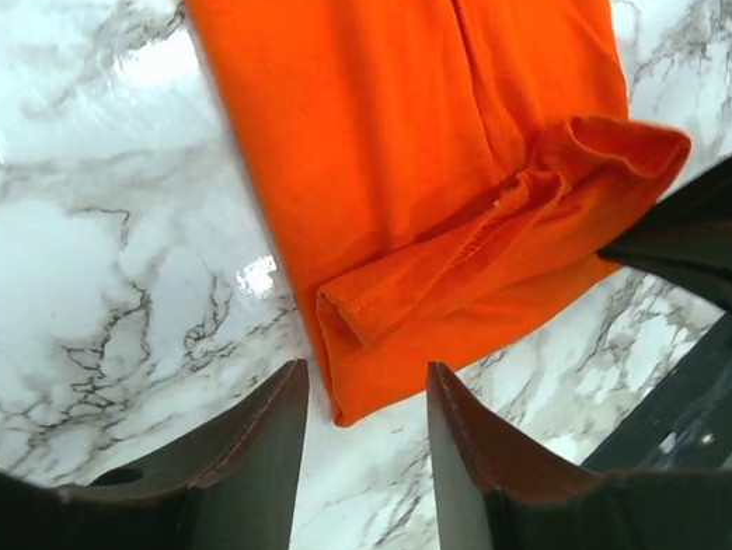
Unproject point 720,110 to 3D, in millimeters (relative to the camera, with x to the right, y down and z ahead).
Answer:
(232, -108, 353)

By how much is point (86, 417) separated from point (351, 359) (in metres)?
0.094

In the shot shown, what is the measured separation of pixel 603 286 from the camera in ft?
1.032

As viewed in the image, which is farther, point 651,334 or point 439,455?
point 651,334

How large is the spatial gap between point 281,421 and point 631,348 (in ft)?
0.972

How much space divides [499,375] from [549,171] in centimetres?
10.5

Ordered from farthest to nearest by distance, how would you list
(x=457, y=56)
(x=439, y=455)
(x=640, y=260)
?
(x=640, y=260), (x=457, y=56), (x=439, y=455)

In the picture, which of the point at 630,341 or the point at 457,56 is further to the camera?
the point at 630,341

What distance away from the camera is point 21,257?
0.169 metres

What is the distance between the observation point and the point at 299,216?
20.6cm

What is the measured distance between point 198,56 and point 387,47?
7.0 cm

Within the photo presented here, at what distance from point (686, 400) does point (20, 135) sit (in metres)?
0.421

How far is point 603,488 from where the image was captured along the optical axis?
0.034 m

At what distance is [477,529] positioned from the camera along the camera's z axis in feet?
0.206

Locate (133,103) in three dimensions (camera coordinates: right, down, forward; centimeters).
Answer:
(-7.3, -5.4, 18.0)

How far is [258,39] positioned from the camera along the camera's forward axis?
0.190 meters

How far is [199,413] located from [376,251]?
91 millimetres

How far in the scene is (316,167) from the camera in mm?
207

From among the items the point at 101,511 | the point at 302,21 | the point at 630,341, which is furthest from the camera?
the point at 630,341

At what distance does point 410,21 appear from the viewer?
0.713 feet

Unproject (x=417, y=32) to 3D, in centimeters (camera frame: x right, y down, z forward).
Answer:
(2.0, -9.5, 22.0)

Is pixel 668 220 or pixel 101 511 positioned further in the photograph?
pixel 668 220

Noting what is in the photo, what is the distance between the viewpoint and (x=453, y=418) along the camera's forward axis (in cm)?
10.0
